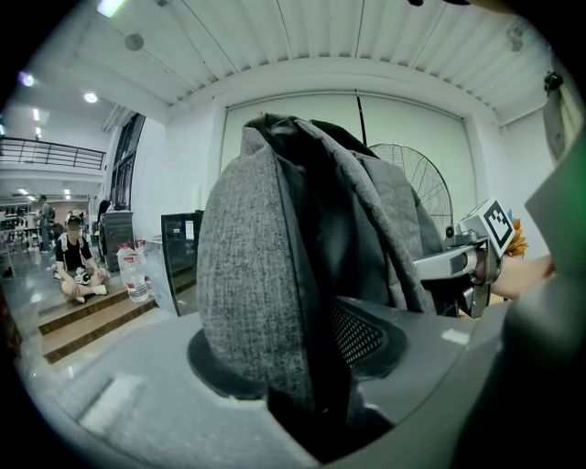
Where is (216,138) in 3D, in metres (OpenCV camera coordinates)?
(-1.019, -1.232, 1.460)

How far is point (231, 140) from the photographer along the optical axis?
1544 millimetres

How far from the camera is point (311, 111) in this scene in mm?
1338

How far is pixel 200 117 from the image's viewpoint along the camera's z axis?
1386 mm

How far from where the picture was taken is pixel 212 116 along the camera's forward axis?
134.7 cm

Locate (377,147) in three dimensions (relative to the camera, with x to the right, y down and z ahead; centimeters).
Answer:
(47.3, -48.5, 64.6)

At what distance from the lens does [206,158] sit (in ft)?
4.62

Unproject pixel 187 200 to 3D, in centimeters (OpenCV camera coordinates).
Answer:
(-140.3, -42.9, 151.9)

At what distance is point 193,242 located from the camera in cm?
71.6

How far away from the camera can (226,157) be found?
1571 mm

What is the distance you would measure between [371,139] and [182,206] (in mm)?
2480

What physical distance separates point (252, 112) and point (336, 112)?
1.09 metres

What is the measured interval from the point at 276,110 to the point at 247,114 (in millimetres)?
403

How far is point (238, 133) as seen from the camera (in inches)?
59.82

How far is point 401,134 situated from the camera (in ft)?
3.89

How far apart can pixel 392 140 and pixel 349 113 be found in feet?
1.96
